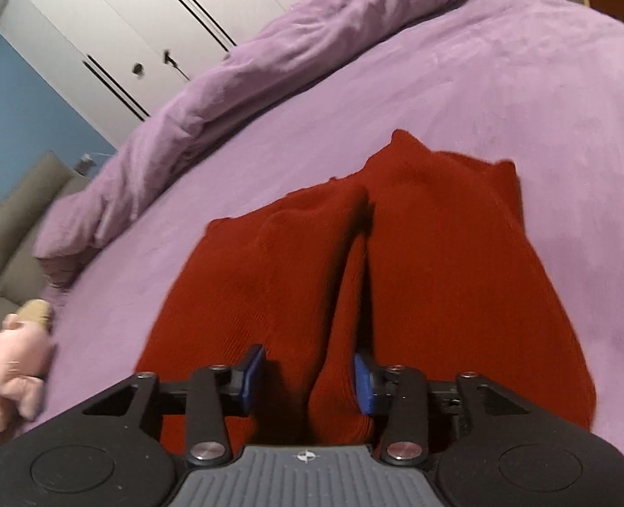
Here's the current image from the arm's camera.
**Question:** Which lies at a shorter distance from the camera: point 223,106 or point 425,77? Reply in plain English.
**Answer:** It looks like point 425,77 is nearer.

**Question:** Find the depth of point 122,142. Reply in plain English.
**Answer:** It's about 210.7 centimetres away.

**Question:** What's the depth to point 189,56? Reply in plain English.
**Answer:** Roughly 168.5 centimetres.

**Question:** What's the distance to point 238,50 from the camera position? Reply in plain English.
**Answer:** Estimated at 63.6 centimetres.

**Question:** Compute the depth of point 568,222 in camera coordinates. Reply in plain English.
**Answer:** It's roughly 14.2 centimetres from the lens.

**Question:** need distance point 223,106 to point 568,222
Reply in plain English.
**Answer:** My estimate is 68.6 centimetres.

**Question:** If you stretched a string from point 548,189 straight to point 238,50, how long would it be? Reply in plain English.
**Answer:** approx 70.2 centimetres

